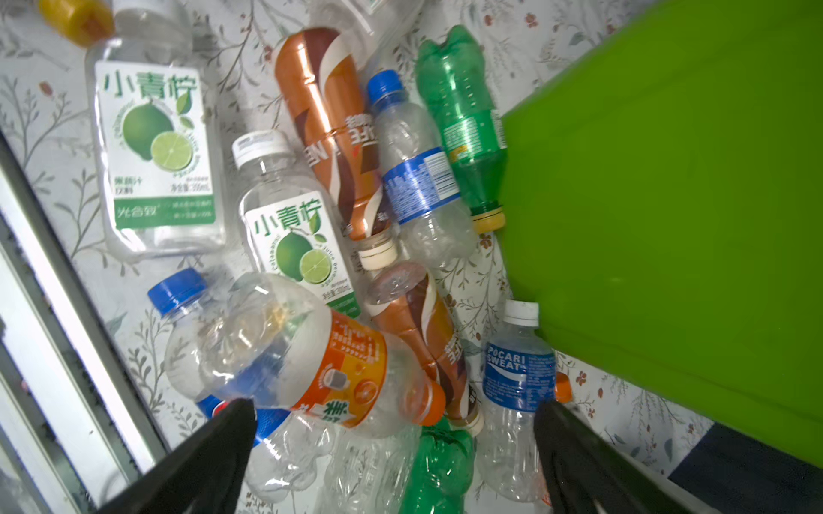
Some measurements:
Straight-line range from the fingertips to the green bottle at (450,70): 0.240 meters.
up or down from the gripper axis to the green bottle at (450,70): Up.
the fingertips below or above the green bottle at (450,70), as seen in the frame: Below.
